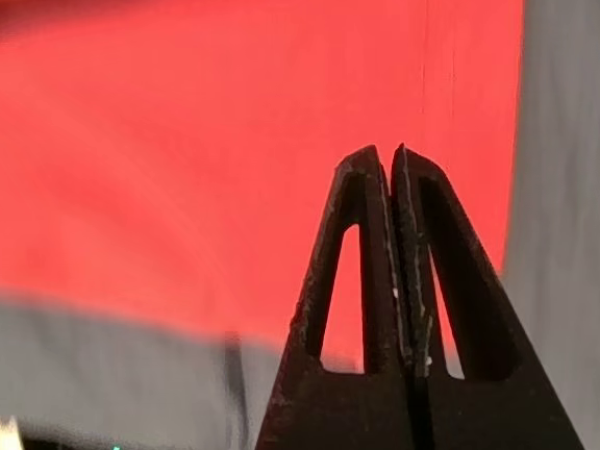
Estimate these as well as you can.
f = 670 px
what depth is the garment located at (74, 75) at
(in centimetres)
17 cm

At what distance from the camera does pixel (316, 127) appear in centimetres?
17 cm

Distance, the garment located at (74, 75) to pixel (524, 43) in centimetres?
11 cm

Quick sanity check: pixel (472, 41) more than 6.3 cm out from the camera? True or false?
True

Give the 3D distance separating pixel (223, 19) and pixel (310, 91). (in centimetres)
3 cm

What's the distance from my viewpoint to pixel (459, 100) in centimetres?
16 cm

